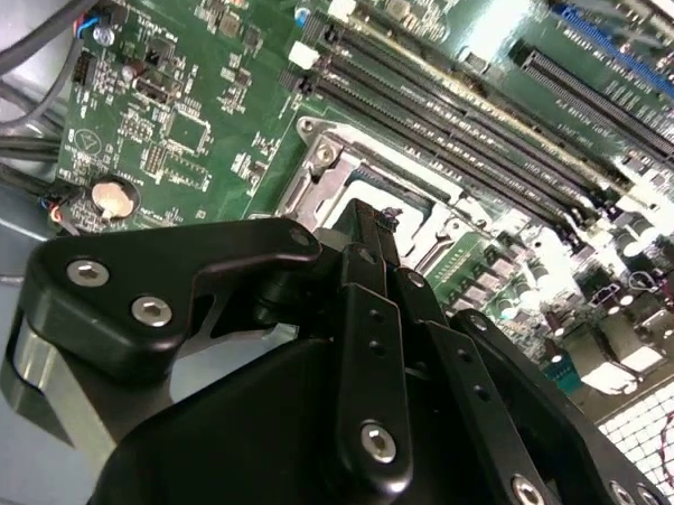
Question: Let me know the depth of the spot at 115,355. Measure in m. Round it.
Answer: 0.07 m

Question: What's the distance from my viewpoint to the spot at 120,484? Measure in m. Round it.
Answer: 0.05 m

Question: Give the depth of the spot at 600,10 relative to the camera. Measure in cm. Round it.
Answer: 12 cm

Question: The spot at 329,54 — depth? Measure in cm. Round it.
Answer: 17 cm

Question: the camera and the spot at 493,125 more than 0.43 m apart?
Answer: No

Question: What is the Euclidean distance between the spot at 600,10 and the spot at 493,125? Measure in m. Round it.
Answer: 0.06 m

